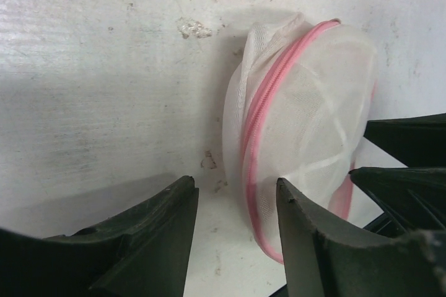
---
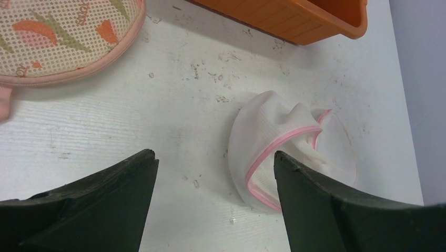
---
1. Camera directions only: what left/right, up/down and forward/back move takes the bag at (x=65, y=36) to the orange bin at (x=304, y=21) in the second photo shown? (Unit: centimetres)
Right by 25.8cm, up by 8.0cm, forward by 13.9cm.
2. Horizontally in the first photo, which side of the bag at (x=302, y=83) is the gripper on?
Left.
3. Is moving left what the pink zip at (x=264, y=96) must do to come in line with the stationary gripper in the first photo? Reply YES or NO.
YES.
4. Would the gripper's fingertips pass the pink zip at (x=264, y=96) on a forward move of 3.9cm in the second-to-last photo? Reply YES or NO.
YES.
